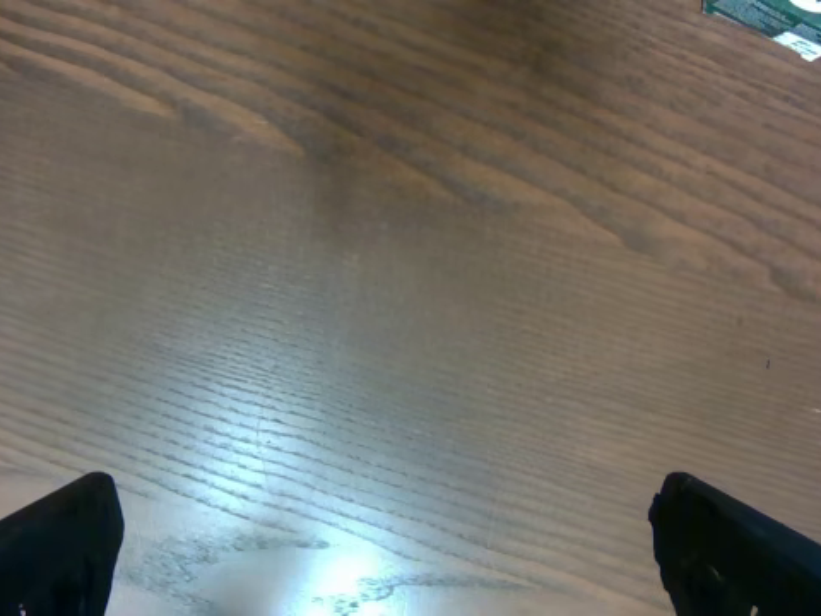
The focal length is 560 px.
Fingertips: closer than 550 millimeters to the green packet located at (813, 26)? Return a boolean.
True

